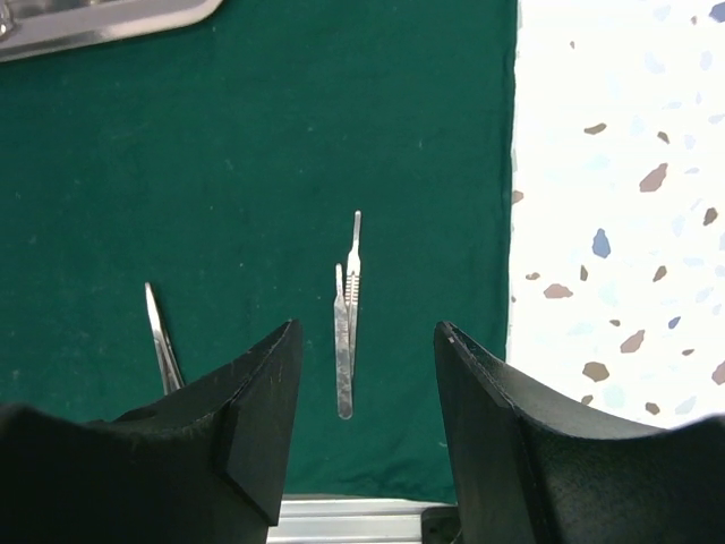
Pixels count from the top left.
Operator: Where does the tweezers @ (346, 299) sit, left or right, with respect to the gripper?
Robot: Left
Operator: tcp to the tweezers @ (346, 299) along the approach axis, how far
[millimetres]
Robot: 114 millimetres
